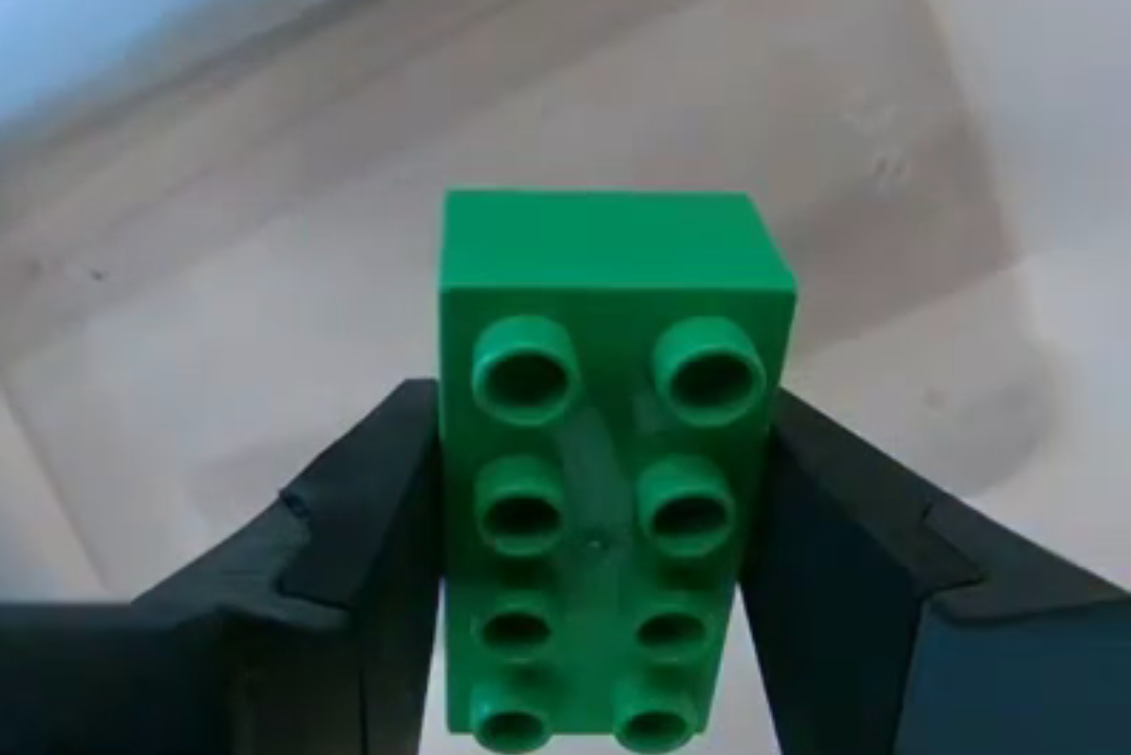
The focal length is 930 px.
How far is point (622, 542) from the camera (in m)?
0.093
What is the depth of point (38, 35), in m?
0.112
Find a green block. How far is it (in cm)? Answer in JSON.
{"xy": [619, 292], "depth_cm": 8.0}
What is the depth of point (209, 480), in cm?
16.5
